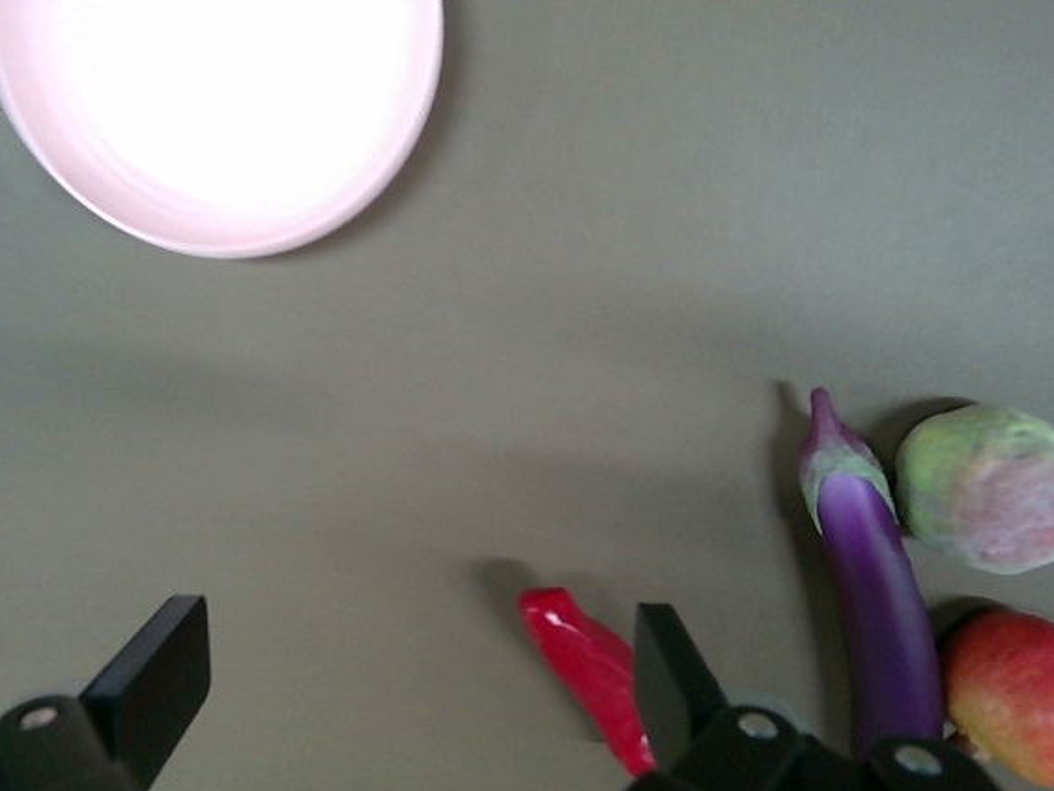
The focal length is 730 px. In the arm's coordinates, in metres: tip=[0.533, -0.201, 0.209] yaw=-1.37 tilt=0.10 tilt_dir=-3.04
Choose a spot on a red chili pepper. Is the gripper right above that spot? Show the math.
Red chili pepper: pixel (587, 653)
Where the gripper would land: (451, 416)
Offset right in the image ≈ 0.066 m
Offset up in the image ≈ -0.111 m
Image right, in the arm's axes = (cos(yaw), sin(yaw)) = (cos(-1.37), sin(-1.37)) = (0.199, -0.980)
Image up, in the arm's axes = (-sin(yaw), cos(yaw)) = (0.980, 0.199)
Move = offset right × image right + offset up × image up = 0.066 × (0.199, -0.980) + (-0.111) × (0.980, 0.199) = (-0.096, -0.087) m
New position = tip + move = (0.533, -0.201) + (-0.096, -0.087) = (0.437, -0.288) m
Length of the move = √((-0.096)² + (-0.087)²) = 0.130 m
Lined up (within 0.02 m)? 0.130 ≥ 0.02, so no
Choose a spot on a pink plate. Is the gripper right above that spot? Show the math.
Pink plate: pixel (219, 77)
Where the gripper would land: (451, 416)
Offset right in the image ≈ -0.103 m
Offset up in the image ≈ 0.165 m
Image right, in the arm's axes = (cos(yaw), sin(yaw)) = (cos(-1.37), sin(-1.37)) = (0.199, -0.980)
Image up, in the arm's axes = (-sin(yaw), cos(yaw)) = (0.980, 0.199)
Move = offset right × image right + offset up × image up = -0.103 × (0.199, -0.980) + 0.165 × (0.980, 0.199) = (0.141, 0.134) m
New position = tip + move = (0.533, -0.201) + (0.141, 0.134) = (0.674, -0.067) m
Length of the move = √(0.141² + 0.134²) = 0.195 m
Lined up (within 0.02 m)? 0.195 ≥ 0.02, so no
